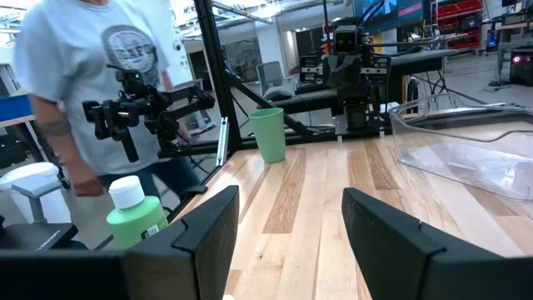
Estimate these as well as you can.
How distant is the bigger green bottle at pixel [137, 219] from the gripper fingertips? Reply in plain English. That's about 7.6 inches.
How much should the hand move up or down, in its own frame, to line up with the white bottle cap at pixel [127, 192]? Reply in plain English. It's 2.6 inches down.
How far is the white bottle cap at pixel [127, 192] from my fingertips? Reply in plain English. About 7.7 inches straight-line.
